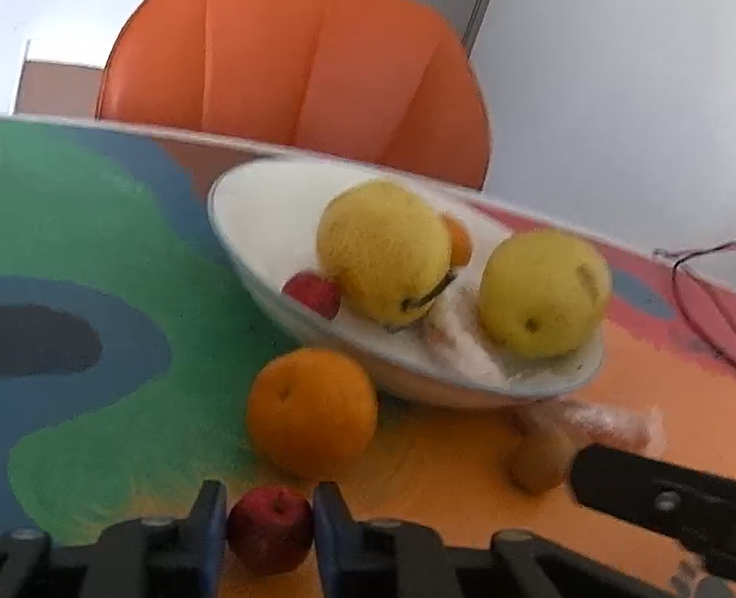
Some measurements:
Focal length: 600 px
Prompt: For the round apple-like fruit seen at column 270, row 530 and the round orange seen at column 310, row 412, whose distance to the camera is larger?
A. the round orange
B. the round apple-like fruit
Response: A.

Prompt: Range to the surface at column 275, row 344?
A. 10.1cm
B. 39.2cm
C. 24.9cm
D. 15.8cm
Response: C.

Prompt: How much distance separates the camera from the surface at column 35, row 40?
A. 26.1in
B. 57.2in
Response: B.

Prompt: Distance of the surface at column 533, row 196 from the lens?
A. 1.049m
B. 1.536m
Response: B.

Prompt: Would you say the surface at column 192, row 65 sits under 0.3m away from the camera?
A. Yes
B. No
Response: B.

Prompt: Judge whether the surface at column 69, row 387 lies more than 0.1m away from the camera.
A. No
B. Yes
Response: B.

